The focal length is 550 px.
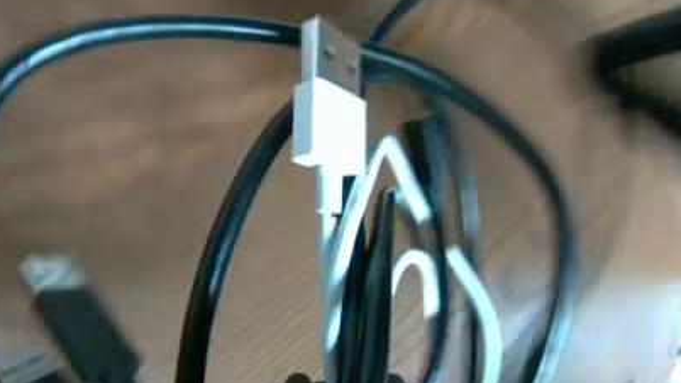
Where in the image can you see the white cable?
[329, 116]

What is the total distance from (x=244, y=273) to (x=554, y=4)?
0.54 m

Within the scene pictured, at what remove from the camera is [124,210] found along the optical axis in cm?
24.7

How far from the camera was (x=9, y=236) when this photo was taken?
0.21m

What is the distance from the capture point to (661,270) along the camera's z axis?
67.7 centimetres

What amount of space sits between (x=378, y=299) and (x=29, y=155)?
0.19 m

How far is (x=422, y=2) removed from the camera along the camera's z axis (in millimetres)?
455

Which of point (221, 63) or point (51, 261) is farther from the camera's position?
point (221, 63)

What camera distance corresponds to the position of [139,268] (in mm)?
245

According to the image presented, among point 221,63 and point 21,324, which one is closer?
point 21,324

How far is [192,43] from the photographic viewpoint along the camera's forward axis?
294mm

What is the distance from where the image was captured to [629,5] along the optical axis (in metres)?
0.73

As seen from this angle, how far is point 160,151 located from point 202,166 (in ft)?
0.07

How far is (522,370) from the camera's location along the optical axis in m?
0.42

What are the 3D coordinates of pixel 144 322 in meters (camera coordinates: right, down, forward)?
(-0.086, 0.058, 0.240)

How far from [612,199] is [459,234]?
308 mm

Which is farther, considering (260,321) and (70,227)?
(260,321)

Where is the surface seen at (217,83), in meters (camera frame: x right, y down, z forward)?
(-0.066, -0.058, 0.298)
